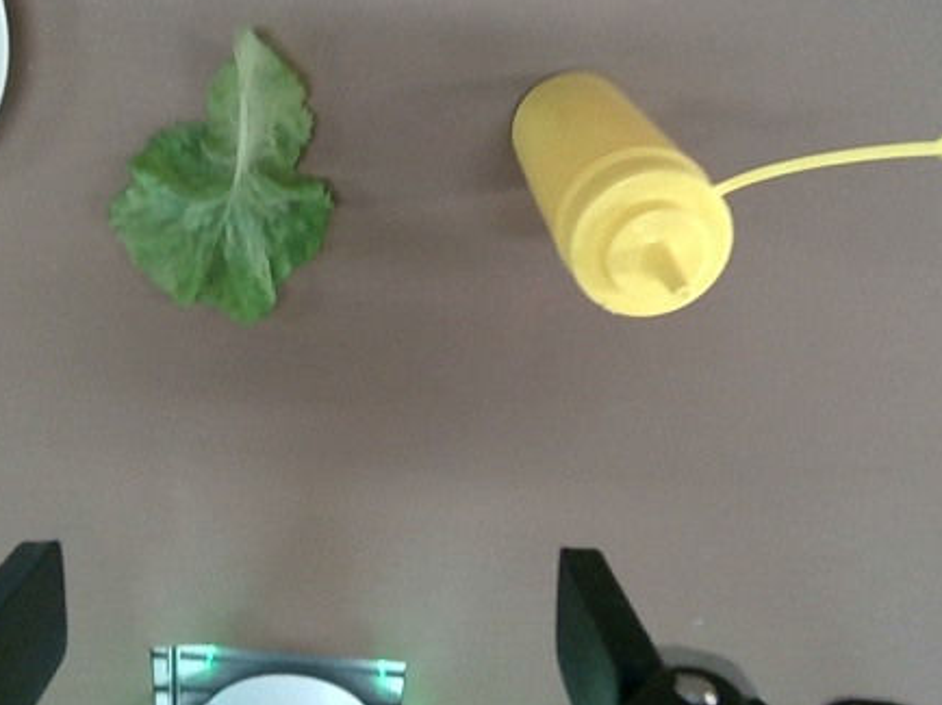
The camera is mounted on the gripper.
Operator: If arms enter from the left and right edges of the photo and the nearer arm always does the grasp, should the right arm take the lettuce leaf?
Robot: no
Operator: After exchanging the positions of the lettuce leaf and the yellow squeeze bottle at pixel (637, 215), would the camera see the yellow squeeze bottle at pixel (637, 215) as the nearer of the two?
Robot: no
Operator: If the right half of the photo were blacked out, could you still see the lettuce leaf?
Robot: yes
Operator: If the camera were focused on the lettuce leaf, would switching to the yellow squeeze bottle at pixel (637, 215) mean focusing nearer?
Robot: yes
